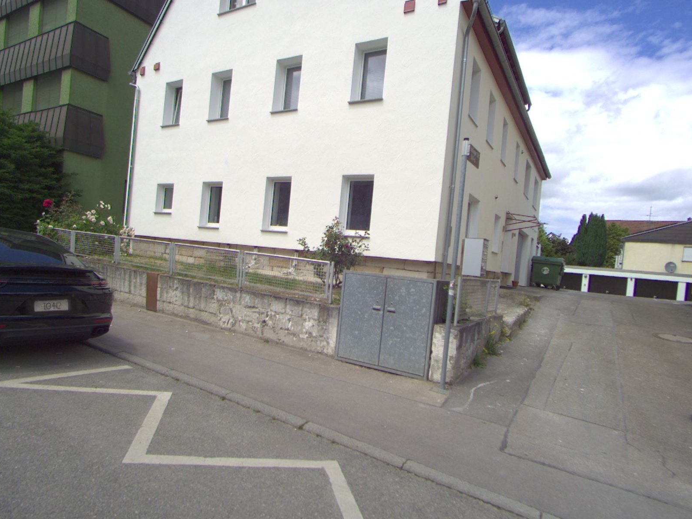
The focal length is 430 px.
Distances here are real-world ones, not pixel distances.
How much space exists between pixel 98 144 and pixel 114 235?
6.97 meters

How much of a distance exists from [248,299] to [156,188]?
719 cm

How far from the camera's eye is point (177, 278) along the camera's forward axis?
310 inches

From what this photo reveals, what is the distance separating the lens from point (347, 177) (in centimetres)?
938

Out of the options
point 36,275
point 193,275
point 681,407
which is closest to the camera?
point 36,275

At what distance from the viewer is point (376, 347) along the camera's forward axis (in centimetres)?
581

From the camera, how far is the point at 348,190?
9407 millimetres

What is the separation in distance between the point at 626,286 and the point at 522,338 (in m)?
30.1

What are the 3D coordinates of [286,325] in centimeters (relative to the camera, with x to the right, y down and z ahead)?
(-93, 99, 656)

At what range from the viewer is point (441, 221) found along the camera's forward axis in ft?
27.0

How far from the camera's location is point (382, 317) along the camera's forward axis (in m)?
5.80

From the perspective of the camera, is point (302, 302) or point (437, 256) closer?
point (302, 302)

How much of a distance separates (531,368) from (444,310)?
1734 millimetres

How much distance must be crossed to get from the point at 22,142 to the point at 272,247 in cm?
937

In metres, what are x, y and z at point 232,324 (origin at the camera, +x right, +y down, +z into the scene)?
(-1.94, 1.06, 7.17)

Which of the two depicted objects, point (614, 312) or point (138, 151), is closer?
point (614, 312)

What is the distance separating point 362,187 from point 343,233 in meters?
3.44

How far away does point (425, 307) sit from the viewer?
552 centimetres

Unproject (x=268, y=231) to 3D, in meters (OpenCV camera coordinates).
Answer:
(-1.86, -0.65, 10.21)

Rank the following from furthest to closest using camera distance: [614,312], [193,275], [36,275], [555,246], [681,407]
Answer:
1. [555,246]
2. [614,312]
3. [193,275]
4. [681,407]
5. [36,275]

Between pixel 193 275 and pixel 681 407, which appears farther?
pixel 193 275

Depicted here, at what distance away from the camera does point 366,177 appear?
361 inches

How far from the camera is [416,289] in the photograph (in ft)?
18.3
